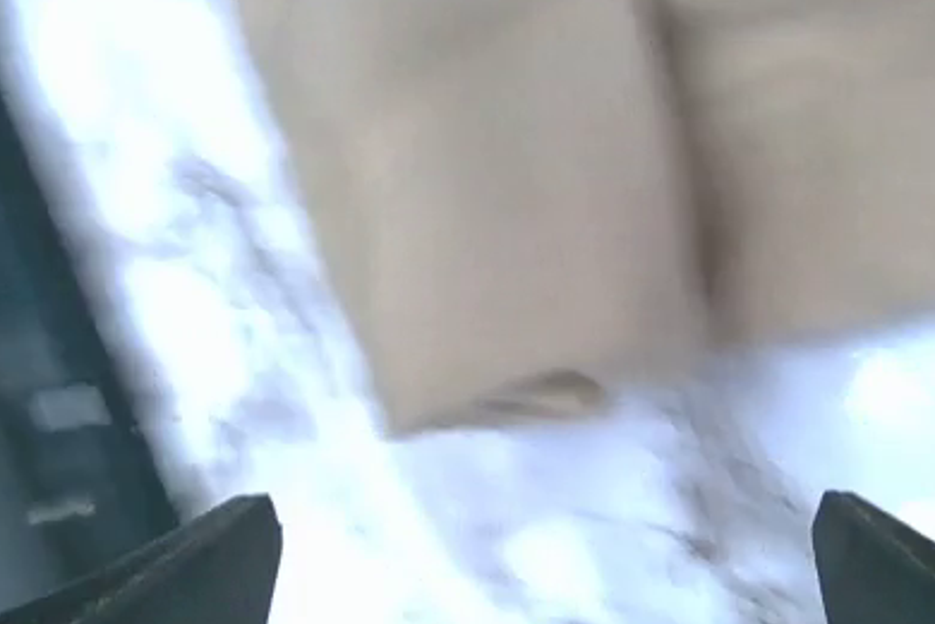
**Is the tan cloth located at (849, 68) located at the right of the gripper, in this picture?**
Yes.

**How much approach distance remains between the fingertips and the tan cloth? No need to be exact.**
0.08 metres.

